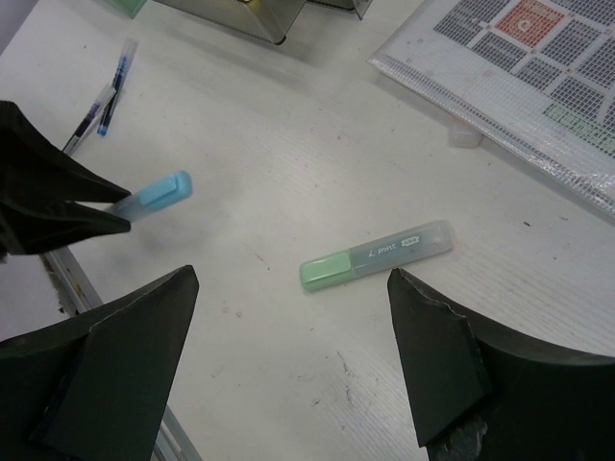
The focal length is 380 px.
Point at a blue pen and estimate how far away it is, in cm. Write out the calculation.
Position in the image: (174, 187)
Endpoints: (145, 188), (156, 211)
Size in pixels = √((156 - 145)² + (211 - 188)²) = 25 px
Actual size ≈ 2.1 cm
Depth = focal length · actual size / size in pixels = 380 · 2.1 / 25 = 31.9 cm
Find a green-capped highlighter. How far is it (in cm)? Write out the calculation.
Position in the image: (426, 240)
Endpoints: (300, 281), (451, 233)
Size in pixels = √((451 - 300)² + (281 - 233)²) = 158 px
Actual size ≈ 11.7 cm
Depth = focal length · actual size / size in pixels = 380 · 11.7 / 158 = 28.1 cm
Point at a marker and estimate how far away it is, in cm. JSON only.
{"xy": [129, 50], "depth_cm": 52.2}
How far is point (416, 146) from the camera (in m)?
0.301
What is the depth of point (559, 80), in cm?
25.3
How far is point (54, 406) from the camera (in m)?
0.067
